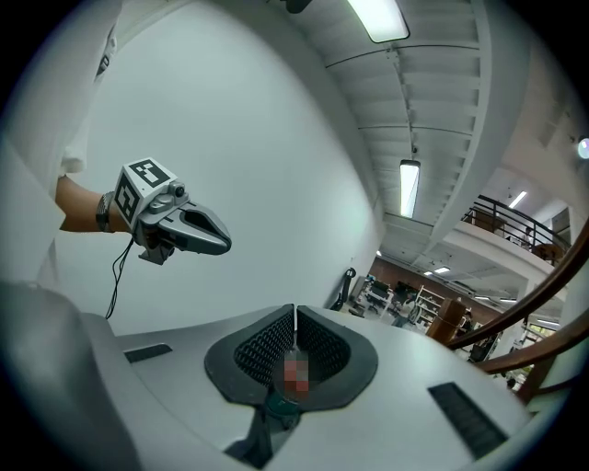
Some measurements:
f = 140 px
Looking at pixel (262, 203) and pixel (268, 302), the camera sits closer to pixel (262, 203).
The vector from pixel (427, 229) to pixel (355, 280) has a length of 185 centimetres.
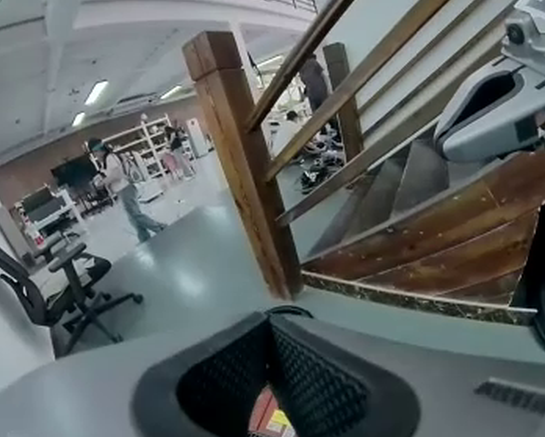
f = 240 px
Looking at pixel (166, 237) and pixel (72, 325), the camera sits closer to pixel (72, 325).
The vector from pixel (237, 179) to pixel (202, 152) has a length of 554 centimetres.
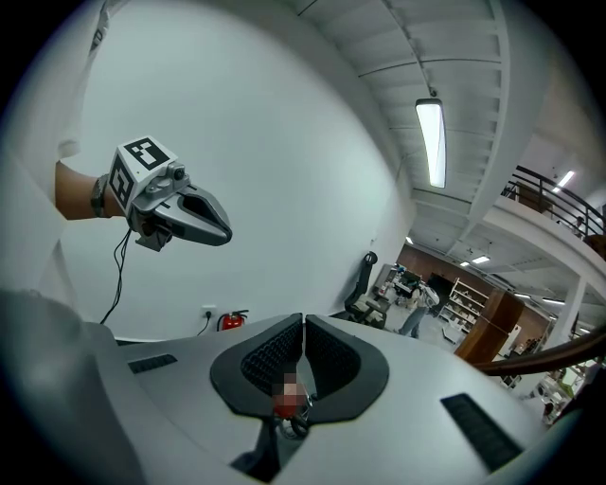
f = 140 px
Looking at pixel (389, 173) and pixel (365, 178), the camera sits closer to pixel (365, 178).
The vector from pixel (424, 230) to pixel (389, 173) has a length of 384 centimetres.
